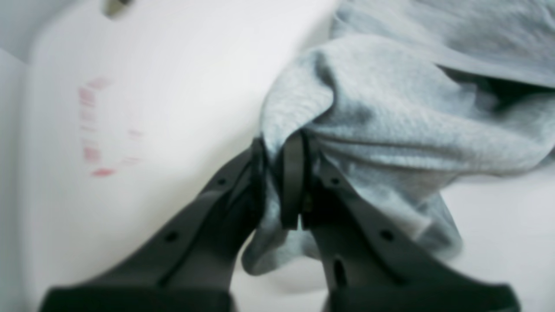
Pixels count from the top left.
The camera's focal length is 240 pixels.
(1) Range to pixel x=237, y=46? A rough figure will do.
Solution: about 30 cm
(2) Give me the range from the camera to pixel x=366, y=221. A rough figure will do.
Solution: about 7 cm
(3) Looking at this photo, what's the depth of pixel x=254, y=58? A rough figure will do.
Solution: about 29 cm
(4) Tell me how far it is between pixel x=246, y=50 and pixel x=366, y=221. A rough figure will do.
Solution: about 29 cm
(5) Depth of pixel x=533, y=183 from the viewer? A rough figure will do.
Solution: about 17 cm
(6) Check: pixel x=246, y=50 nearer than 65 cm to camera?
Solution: yes
